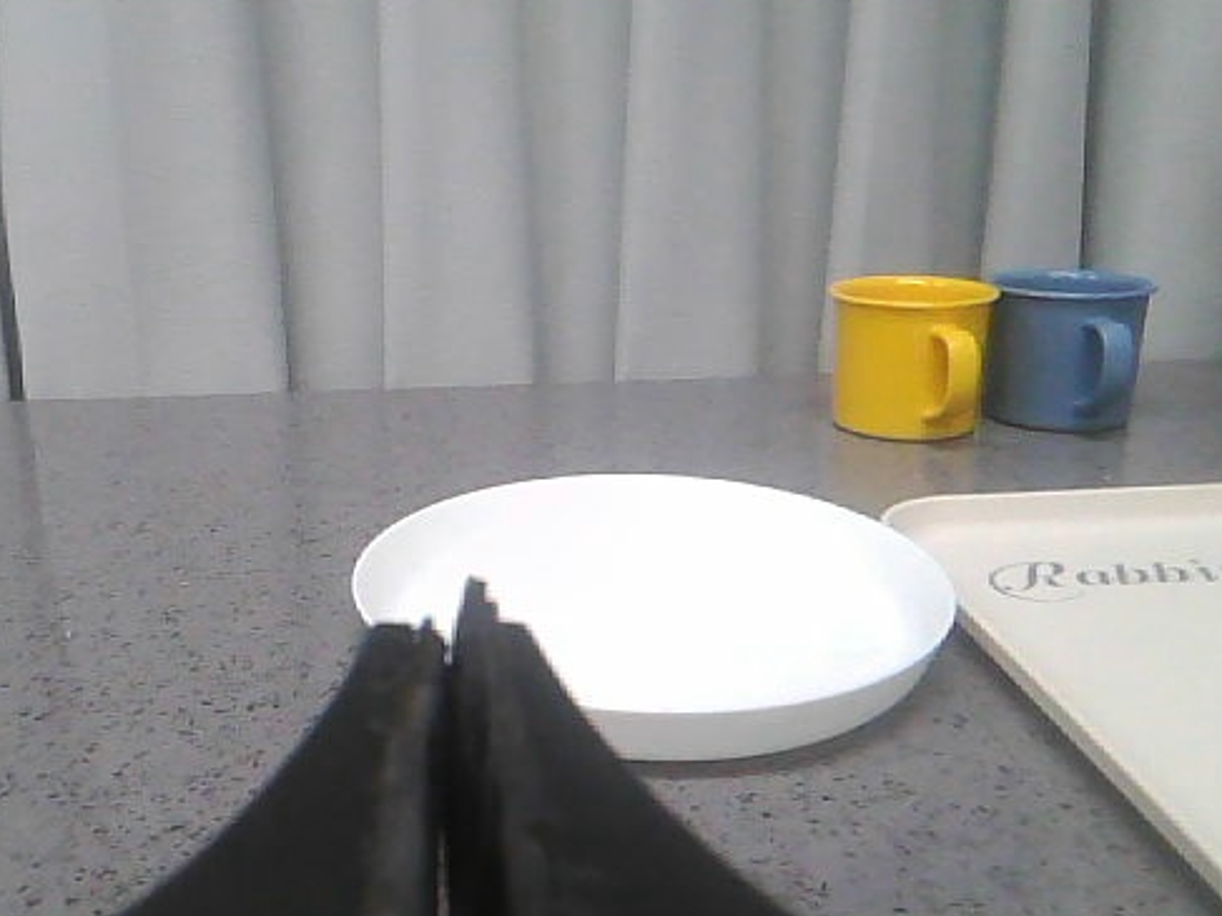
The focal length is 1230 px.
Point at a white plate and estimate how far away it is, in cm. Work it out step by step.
Pixel: (721, 621)
Edge pixels: (362, 617), (952, 617)
Size in pixels = 952 - 362 = 590 px
Real size ~ 17.5 cm
Distance = focal length * real size / size in pixels = 1230 * 17.5 / 590 = 36.5 cm
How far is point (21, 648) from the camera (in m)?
0.399
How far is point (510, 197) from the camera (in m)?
0.685
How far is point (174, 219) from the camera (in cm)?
67.8
